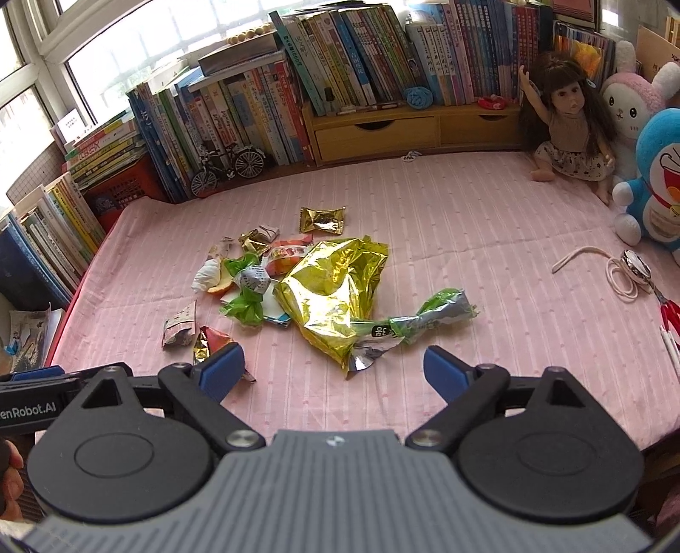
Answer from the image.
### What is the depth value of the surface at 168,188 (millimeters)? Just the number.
640

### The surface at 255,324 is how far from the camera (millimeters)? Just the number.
382

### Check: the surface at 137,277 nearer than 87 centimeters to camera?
yes

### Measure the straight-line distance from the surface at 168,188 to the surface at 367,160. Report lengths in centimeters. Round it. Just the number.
45

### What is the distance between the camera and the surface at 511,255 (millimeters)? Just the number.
386

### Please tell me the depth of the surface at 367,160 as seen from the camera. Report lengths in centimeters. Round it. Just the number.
60

